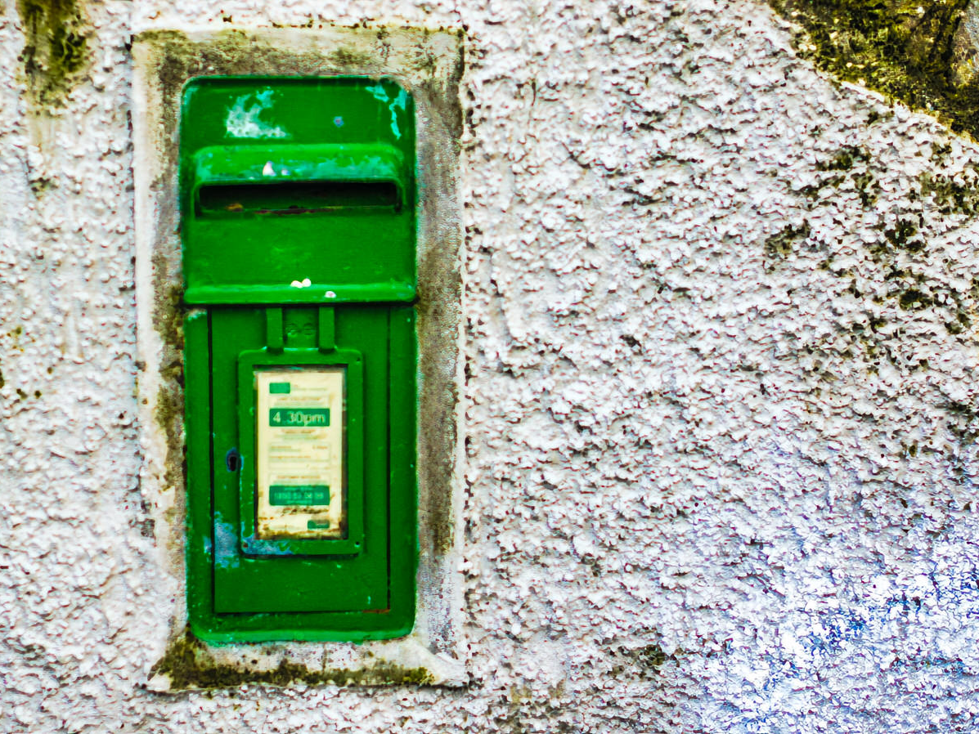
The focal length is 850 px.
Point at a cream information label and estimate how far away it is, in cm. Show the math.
Pixel: (301, 453)
Edge pixels: (301, 369), (301, 537)
Span in the image = 537 − 369 = 168 px
Actual span ≈ 17.9 cm
Depth = focal length × actual span / span in the image = 850 × 17.9 / 168 = 90.6 cm
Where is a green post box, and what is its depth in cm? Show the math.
Pixel: (301, 356)
Edge pixels: (297, 78), (304, 638)
Span in the image = √((304 − 297)² + (638 − 78)²) = 560 px
Actual span ≈ 59.3 cm
Depth = focal length × actual span / span in the image = 850 × 59.3 / 560 = 90.0 cm
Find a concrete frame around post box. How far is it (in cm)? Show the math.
Pixel: (435, 342)
Edge pixels: (289, 28), (325, 682)
Span in the image = √((325 − 289)² + (682 − 28)²) = 655 px
Actual span ≈ 71.3 cm
Depth = focal length × actual span / span in the image = 850 × 71.3 / 655 = 92.5 cm
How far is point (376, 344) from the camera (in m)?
0.91
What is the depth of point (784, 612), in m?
0.96
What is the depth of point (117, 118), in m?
0.90
